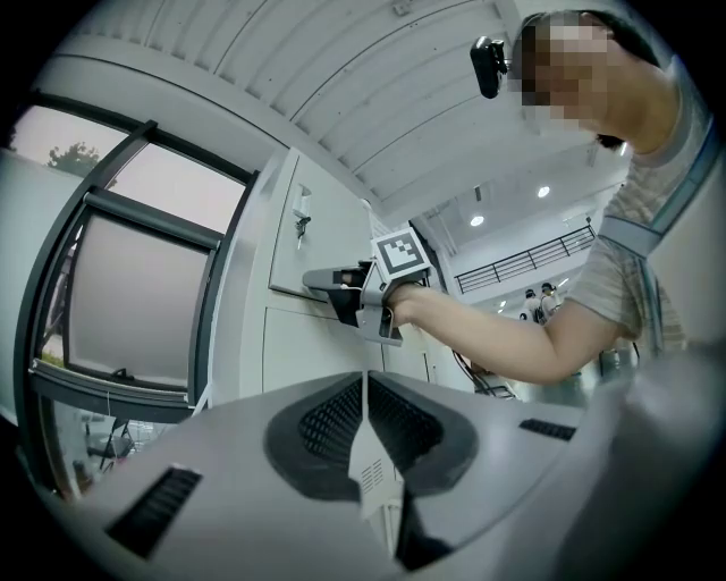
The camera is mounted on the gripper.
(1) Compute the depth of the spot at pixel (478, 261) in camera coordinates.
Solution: Approx. 5.61 metres
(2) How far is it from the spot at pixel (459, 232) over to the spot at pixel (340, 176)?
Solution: Approx. 5.52 metres
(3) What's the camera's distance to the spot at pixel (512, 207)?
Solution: Approx. 4.12 metres
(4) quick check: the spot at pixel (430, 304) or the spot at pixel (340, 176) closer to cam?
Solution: The spot at pixel (430, 304)
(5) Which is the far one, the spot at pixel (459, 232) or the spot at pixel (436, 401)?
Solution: The spot at pixel (459, 232)
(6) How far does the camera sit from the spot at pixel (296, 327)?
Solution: Approx. 0.26 metres
